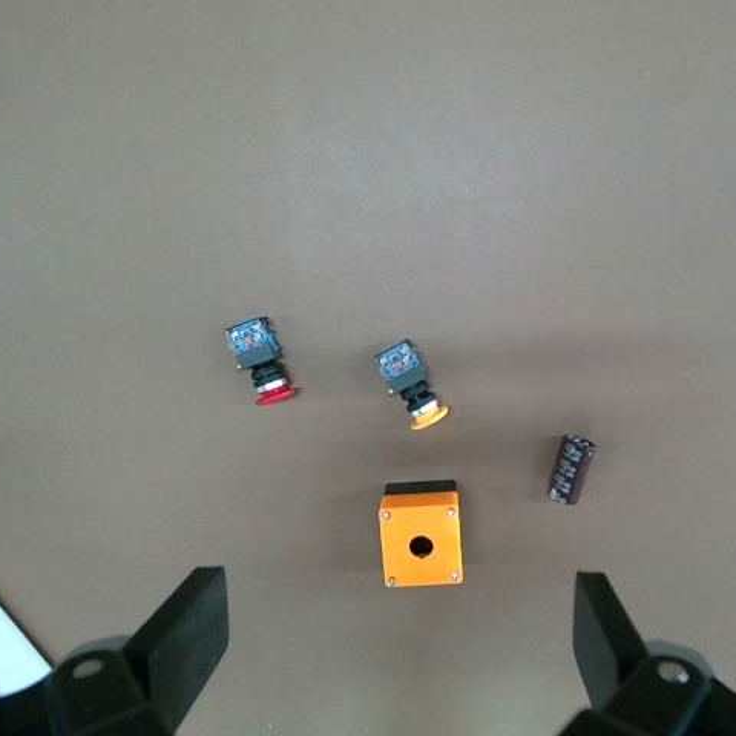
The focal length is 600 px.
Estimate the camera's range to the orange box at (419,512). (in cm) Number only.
53.4
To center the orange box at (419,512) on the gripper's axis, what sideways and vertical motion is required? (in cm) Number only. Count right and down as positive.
-0.9, 11.1
